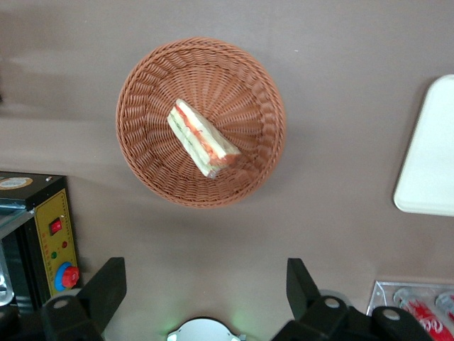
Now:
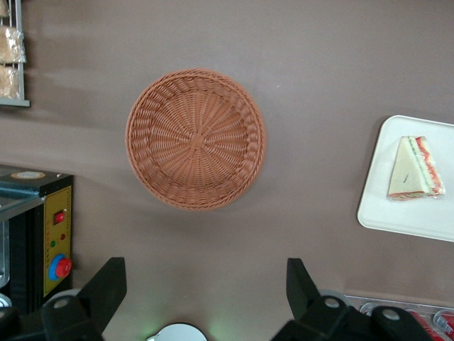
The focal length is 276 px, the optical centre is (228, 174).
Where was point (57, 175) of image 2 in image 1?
[47, 178]
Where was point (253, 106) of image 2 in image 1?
[267, 81]
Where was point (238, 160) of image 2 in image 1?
[253, 145]
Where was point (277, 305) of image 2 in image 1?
hidden
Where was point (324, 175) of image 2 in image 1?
[355, 155]
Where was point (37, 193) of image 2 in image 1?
[23, 207]
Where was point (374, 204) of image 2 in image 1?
[413, 184]
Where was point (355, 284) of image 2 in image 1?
[388, 270]
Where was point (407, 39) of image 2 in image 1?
out of view
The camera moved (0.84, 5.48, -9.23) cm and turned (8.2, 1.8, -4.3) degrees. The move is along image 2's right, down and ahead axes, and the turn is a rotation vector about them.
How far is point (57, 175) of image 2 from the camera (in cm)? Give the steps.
In image 1: (47, 178)
Lens distortion: small
With the camera's turn undone = (47, 178) rotated by (-8.2, -1.8, 4.3) degrees = (31, 204)
Shift in y = 204 - 175 = 29 px
Pixels from centre = 204 - 174 = 30 px
Depth = (focal length · move down - pixels from centre · move ahead) / shift = (276 · 5.48 - 30 · (-9.23)) / 29 = (1512.48 - (-276.9)) / 29 = 1789.38 / 29 = 61.7 cm
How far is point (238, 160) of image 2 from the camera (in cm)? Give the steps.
In image 1: (253, 145)
Lens distortion: small
With the camera's turn undone = (253, 145) rotated by (-8.2, -1.8, 4.3) degrees = (245, 186)
Shift in y = 186 - 160 = 26 px
Pixels from centre = 186 - 174 = 12 px
Depth = (focal length · move down - pixels from centre · move ahead) / shift = (276 · 5.48 - 12 · (-9.23)) / 26 = (1512.48 - (-110.76)) / 26 = 1623.24 / 26 = 62.4 cm
